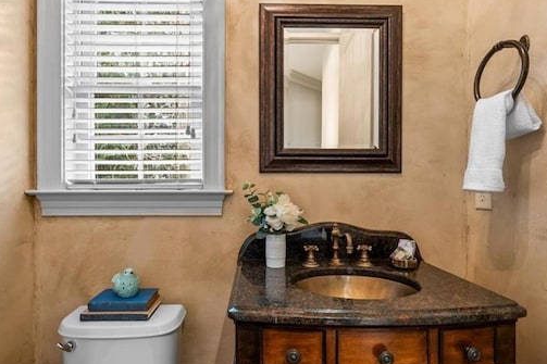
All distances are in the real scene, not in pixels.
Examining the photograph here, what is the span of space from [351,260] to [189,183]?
2.45ft

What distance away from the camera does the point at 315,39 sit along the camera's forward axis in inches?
57.4

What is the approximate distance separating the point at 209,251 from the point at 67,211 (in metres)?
0.61

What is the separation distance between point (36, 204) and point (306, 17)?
137 centimetres

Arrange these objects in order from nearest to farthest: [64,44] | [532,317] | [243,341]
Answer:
1. [243,341]
2. [532,317]
3. [64,44]

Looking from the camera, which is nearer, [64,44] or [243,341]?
[243,341]

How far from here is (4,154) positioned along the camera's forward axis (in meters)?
1.25

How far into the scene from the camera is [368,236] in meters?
1.45

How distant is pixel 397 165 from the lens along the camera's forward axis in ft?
4.86

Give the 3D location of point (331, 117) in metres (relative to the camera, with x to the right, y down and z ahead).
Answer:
(0.24, -0.27, 1.45)

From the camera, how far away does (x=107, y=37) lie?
144 cm

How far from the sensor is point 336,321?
852mm

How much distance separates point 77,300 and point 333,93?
4.50ft

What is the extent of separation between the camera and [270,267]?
1284mm

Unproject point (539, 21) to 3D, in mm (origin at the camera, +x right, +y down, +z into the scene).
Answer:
(835, -505, 1125)

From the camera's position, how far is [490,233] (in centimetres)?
135

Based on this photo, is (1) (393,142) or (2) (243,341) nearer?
(2) (243,341)

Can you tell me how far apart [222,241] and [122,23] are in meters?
1.02

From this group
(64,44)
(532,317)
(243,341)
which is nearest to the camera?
(243,341)

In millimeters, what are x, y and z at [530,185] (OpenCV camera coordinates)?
(828, 11, 1155)

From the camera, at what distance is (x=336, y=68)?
1450 mm

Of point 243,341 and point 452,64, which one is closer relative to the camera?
point 243,341

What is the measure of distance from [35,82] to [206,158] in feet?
2.54
